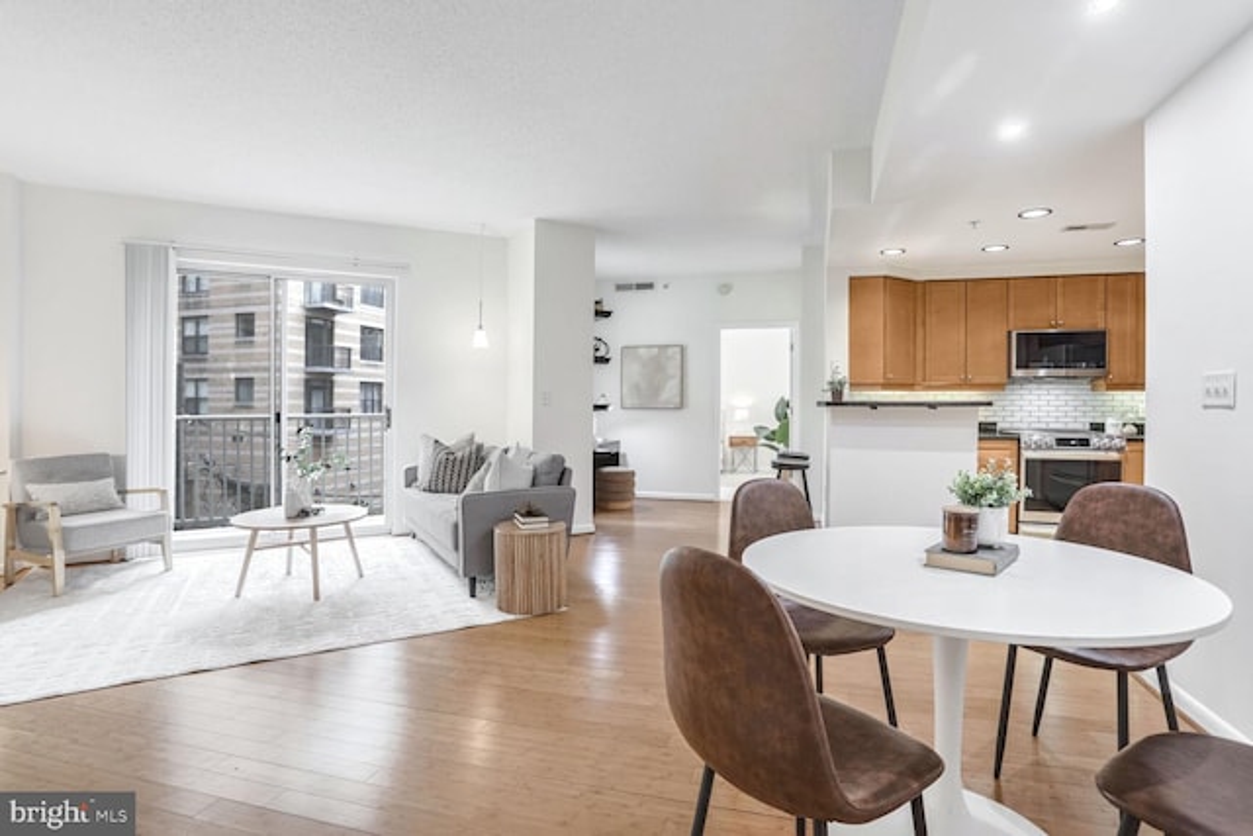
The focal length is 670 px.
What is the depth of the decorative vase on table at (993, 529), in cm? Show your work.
Endpoints: (993, 506), (993, 546)
Physical size ≈ 11.0 cm
Size in the image = 546 - 506 = 40 px
Distance from the camera = focal length · physical size / size in the image = 670 · 11.0 / 40 = 184.2 cm
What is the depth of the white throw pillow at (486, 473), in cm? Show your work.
Endpoints: (498, 447), (473, 492)
Physical size ≈ 34.5 cm
Size in the image = √((498 - 473)² + (492 - 447)²) = 51 px
Distance from the camera = focal length · physical size / size in the image = 670 · 34.5 / 51 = 453.2 cm
